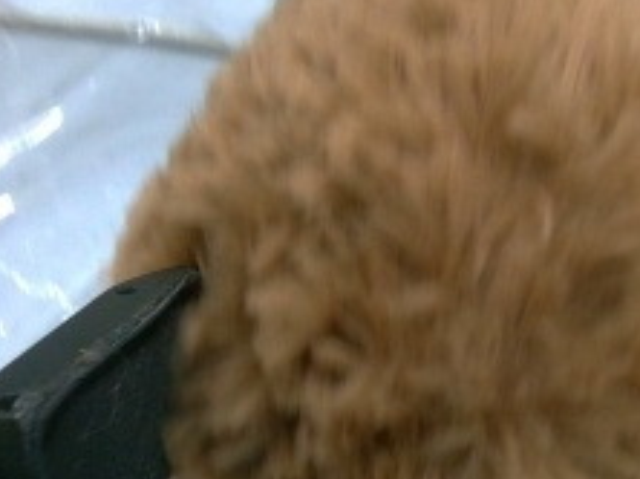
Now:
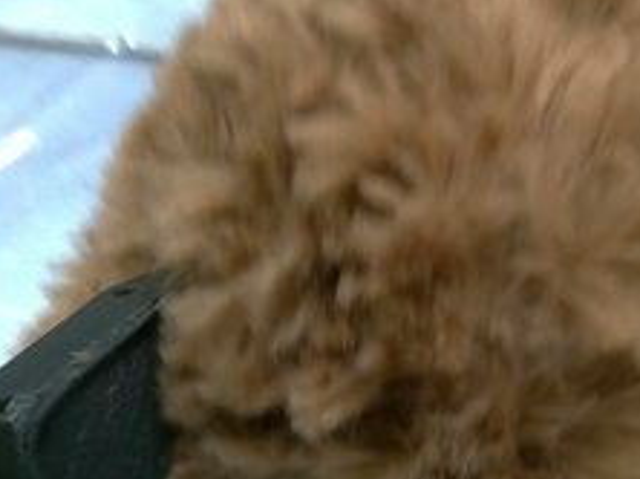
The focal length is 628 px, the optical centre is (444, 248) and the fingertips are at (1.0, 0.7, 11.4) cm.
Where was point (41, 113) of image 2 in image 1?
[65, 98]
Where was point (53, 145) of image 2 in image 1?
[78, 127]
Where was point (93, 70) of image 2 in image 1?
[117, 56]
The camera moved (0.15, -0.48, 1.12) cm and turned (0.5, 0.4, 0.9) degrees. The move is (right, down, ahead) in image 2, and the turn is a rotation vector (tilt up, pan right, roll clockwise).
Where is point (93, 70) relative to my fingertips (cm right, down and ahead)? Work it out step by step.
Match in image 1: (117, 56)
Lens distortion: small, but the parallax is too slight for a reliable depth
Depth by eye ≈ 29.0 cm
Right of the camera ≈ -16.4 cm
Down from the camera ≈ -8.3 cm
From the fingertips = (right, down, depth) - fingertips = (-16.4, -8.3, 29.0) - (1.0, 0.7, 11.4) = (-17.4, -9.0, 17.6) cm
Between the fingers? no
